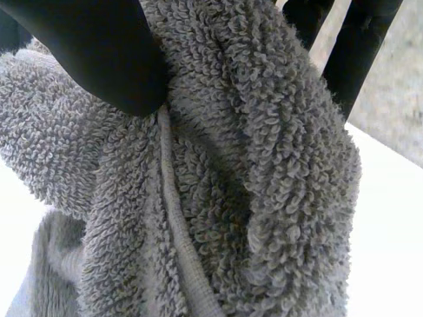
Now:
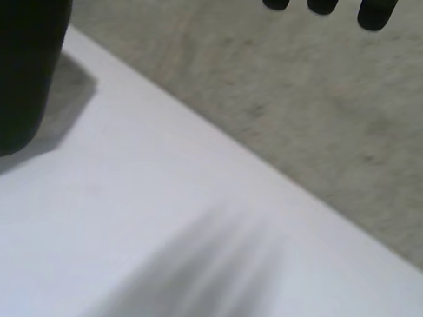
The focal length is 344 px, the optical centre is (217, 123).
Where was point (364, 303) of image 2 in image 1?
out of view
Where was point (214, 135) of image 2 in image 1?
[369, 145]
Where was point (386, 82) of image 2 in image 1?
out of view
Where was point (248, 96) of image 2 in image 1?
[408, 103]
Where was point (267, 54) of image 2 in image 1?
out of view
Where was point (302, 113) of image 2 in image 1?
out of view
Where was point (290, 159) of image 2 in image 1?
out of view
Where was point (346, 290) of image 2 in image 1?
out of view
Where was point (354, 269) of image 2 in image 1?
out of view
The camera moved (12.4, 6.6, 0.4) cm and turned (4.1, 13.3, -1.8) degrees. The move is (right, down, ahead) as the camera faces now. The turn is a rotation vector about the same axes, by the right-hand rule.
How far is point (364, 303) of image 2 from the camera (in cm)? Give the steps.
Match in image 1: out of view, so can't triangulate
Estimated depth ≈ 41.0 cm
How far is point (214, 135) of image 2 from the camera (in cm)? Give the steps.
Match in image 1: (369, 145)
Lens distortion: small
Without the rotation = (369, 145) rotated by (-4.1, -13.3, 1.8) degrees = (281, 171)
Disparity in x = 281 − 214 = 67 px
Pixels from centre = 281 − 217 = 64 px
Depth = (focal length × move right − pixels from centre × move ahead) / disparity = (344 × 12.4 − 64 × 0.4) / 67 = (4265.6 − 25.6) / 67 = 4240 / 67 = 63.3 cm
